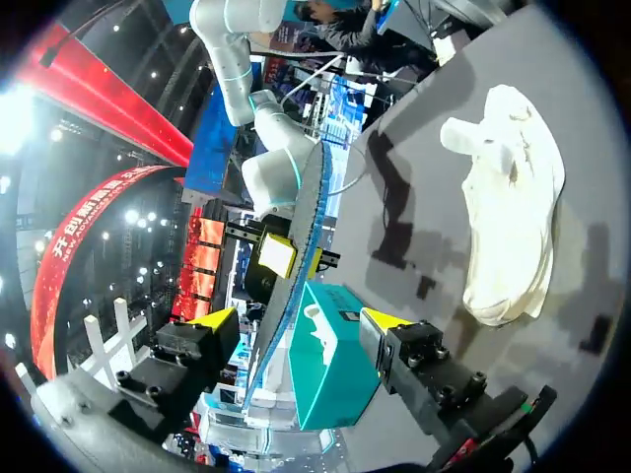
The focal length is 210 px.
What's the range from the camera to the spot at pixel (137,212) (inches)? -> roughly 153.3 in
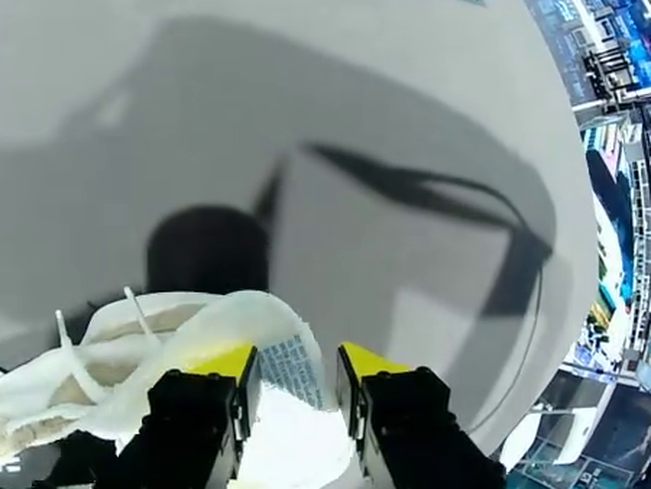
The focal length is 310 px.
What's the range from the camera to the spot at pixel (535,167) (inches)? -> roughly 12.7 in
